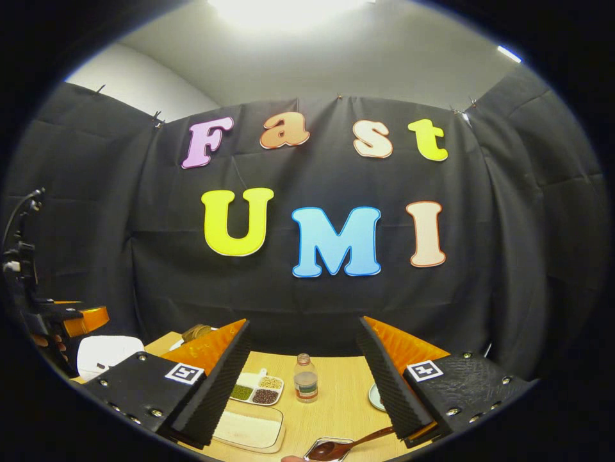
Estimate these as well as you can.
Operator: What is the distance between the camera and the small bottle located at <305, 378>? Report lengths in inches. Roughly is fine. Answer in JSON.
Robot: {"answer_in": 14}
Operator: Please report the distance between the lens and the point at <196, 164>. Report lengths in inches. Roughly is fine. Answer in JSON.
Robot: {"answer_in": 33}
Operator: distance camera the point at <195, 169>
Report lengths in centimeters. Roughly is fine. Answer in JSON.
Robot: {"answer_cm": 83}
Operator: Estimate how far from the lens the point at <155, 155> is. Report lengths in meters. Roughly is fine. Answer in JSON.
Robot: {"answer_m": 0.85}
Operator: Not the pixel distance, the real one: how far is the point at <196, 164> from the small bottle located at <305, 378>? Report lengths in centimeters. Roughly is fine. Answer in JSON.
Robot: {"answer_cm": 102}
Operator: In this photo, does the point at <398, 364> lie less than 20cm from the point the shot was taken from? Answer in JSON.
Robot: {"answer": true}
